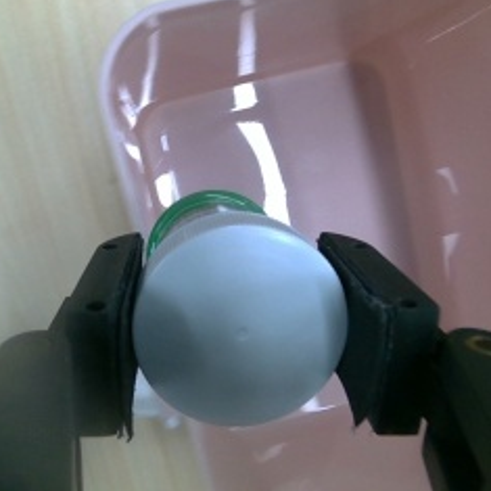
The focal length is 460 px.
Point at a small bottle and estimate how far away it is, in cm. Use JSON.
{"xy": [241, 320], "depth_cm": 8.0}
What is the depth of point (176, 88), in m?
0.249
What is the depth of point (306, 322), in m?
0.081
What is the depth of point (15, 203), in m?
0.261
